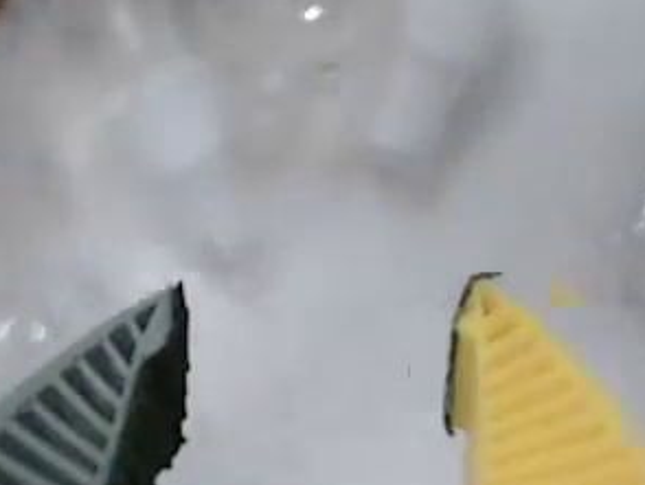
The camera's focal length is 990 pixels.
how far away is the surface at (20, 42) from the surface at (191, 255)
I need it in mm. A rough figure will do.

73 millimetres

I need to know if the surface at (231, 99) is closer than 100 millimetres to the camera. Answer yes or no.

No

Depth of the surface at (191, 255) from the viewer? I need it in mm. A rough figure will do.

246 millimetres

Does the surface at (3, 174) fall at a range of less than 100 millimetres from the camera? Answer yes or no.

No

